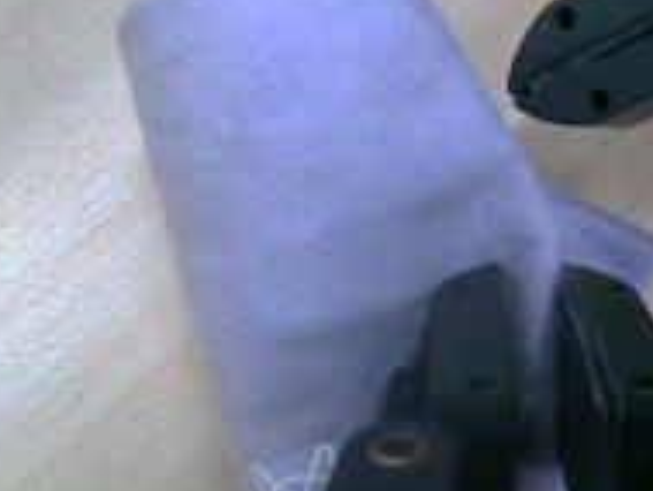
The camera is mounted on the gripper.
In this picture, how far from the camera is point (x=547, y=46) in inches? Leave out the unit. 3.8
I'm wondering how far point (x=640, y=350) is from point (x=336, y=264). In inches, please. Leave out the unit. 1.3
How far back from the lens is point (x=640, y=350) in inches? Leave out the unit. 2.9
